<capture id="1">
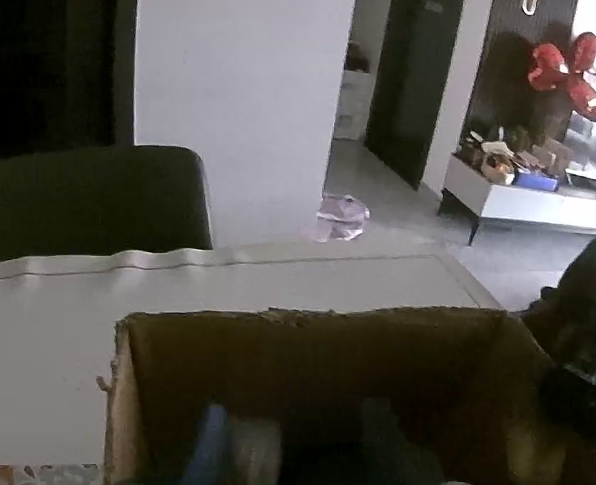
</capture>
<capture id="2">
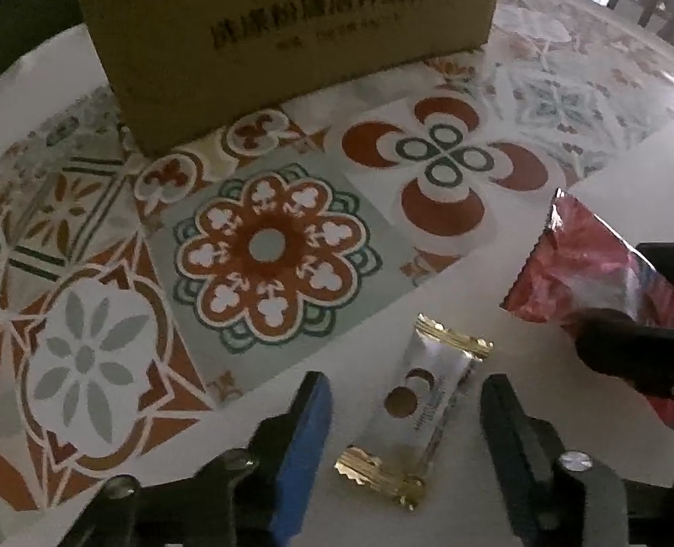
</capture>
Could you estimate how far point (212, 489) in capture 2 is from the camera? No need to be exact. about 7 cm
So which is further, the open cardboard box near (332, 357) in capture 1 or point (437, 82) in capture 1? point (437, 82) in capture 1
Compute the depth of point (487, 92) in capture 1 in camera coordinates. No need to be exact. about 222 cm
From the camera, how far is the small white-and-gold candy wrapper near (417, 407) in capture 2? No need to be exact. about 11 cm
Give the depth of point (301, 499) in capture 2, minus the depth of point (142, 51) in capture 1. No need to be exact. -96 cm
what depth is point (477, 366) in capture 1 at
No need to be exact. about 27 cm
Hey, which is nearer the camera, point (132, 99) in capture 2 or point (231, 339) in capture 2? point (231, 339) in capture 2
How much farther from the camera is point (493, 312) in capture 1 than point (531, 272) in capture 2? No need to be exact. 14 cm
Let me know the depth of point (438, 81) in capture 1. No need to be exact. about 258 cm
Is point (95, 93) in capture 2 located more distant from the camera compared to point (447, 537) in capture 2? yes
